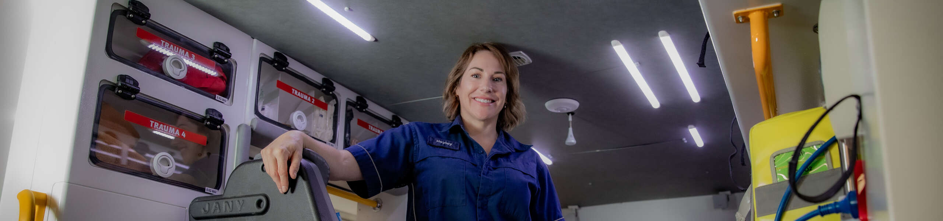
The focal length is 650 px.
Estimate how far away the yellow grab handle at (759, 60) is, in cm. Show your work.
Edge pixels: (757, 6), (776, 115)
Actual span ≈ 25.4 cm
Span in the image = √((776 − 757)² + (115 − 6)²) = 111 px
Distance = focal length × actual span ÷ span in the image = 650 × 25.4 ÷ 111 = 148.7 cm
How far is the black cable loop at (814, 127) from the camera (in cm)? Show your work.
Edge pixels: (860, 95), (797, 198)
Actual span ≈ 15.7 cm
Span in the image = √((860 − 797)² + (198 − 95)²) = 121 px
Distance = focal length × actual span ÷ span in the image = 650 × 15.7 ÷ 121 = 84.3 cm
